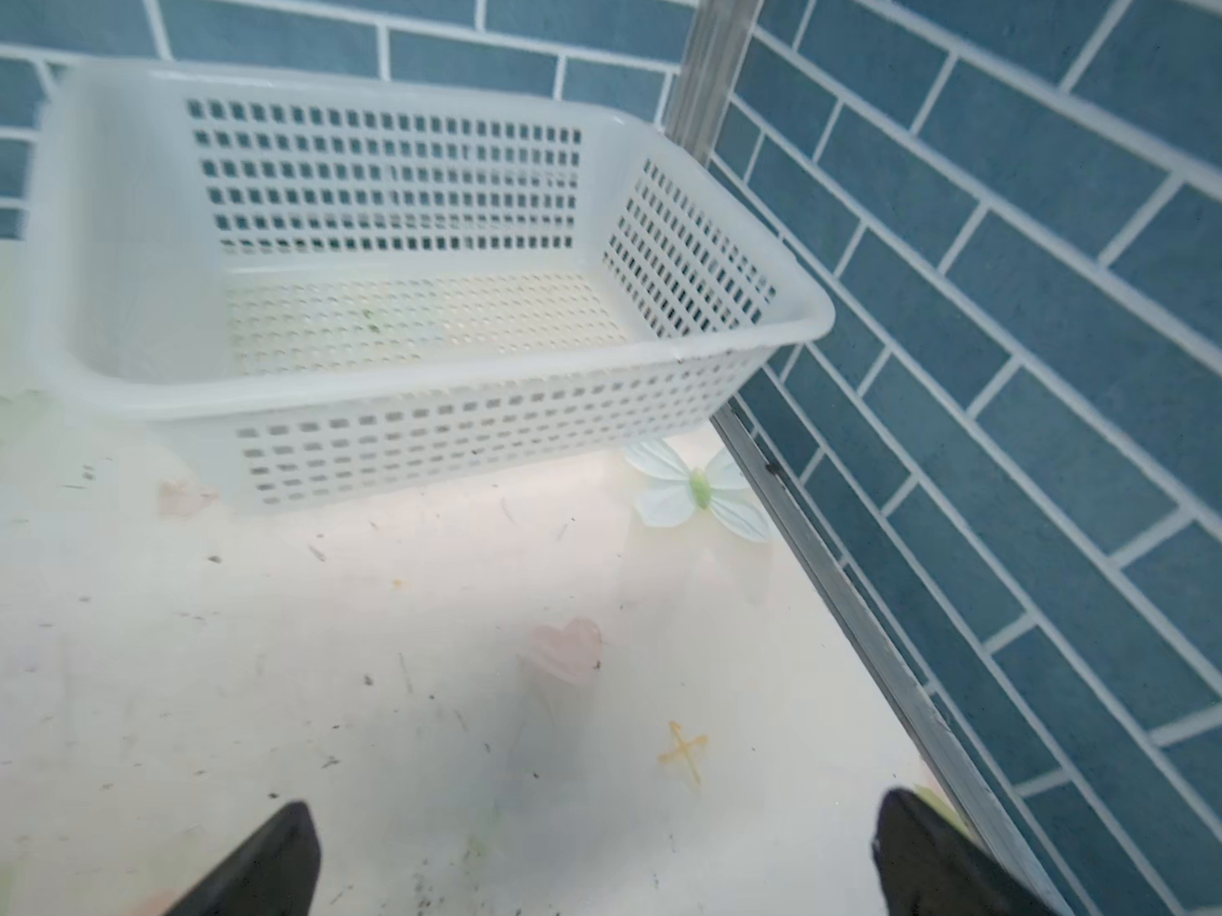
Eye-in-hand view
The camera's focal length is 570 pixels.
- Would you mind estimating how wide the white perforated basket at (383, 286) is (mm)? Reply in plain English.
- Measured across, the white perforated basket at (383, 286) comes to 327 millimeters.
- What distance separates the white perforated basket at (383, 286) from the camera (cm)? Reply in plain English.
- The distance from the camera to the white perforated basket at (383, 286) is 39.4 centimeters.
